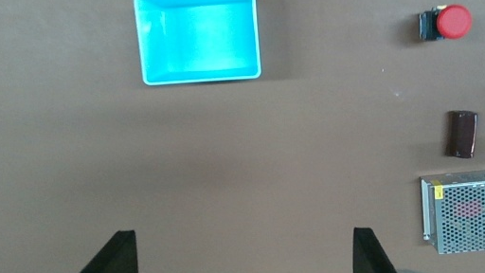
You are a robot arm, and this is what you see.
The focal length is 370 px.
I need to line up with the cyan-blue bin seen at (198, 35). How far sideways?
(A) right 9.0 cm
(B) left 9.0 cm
B

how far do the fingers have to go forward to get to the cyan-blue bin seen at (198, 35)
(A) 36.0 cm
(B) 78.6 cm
A

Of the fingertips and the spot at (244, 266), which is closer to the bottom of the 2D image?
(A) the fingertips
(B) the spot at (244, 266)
B

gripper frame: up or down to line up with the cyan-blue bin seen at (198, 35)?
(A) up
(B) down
A

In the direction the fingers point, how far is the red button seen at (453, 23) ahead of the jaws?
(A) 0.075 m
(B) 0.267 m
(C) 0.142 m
B

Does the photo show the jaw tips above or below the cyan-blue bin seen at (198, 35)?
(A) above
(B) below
B

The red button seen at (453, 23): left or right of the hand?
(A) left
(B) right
B

